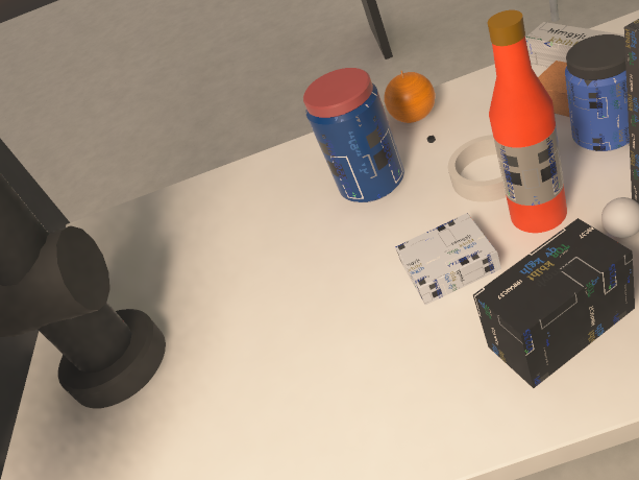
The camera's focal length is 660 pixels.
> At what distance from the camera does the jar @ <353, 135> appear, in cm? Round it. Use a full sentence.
The jar @ <353, 135> sits 74 cm from the camera.
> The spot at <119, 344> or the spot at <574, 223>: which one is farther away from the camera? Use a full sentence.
In this photo, of the spot at <119, 344> and the spot at <574, 223>, the more distant one is the spot at <119, 344>.
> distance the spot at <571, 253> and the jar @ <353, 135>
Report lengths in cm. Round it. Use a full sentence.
The vector from the spot at <571, 253> to the jar @ <353, 135> has a length of 29 cm.
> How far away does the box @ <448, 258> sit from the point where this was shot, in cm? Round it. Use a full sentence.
The camera is separated from the box @ <448, 258> by 66 cm.
